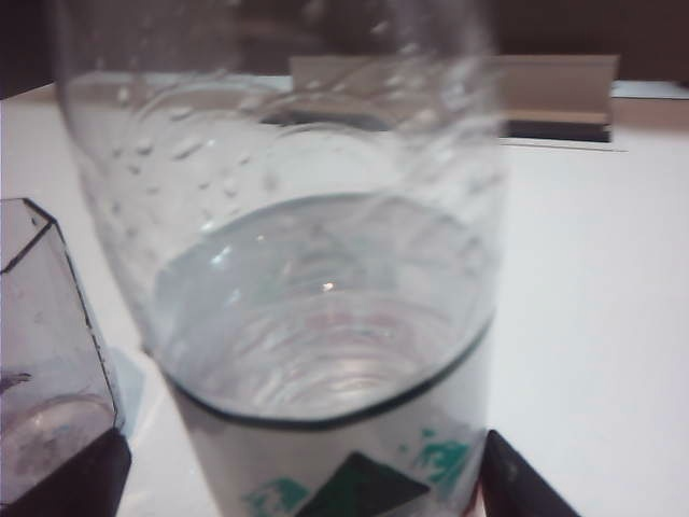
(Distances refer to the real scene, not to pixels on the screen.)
Going straight from point x=107, y=441 to point x=526, y=250 covers 27.0 cm.
Comparing point x=107, y=452 with point x=655, y=195, the nearer to the camera is point x=107, y=452.
Point x=526, y=250 has a depth from the camera of 31.0 cm.
The distance between the lens and point x=107, y=441 is 9.5 cm.
Point x=665, y=471 appears at a camera distance of 18.1 cm.
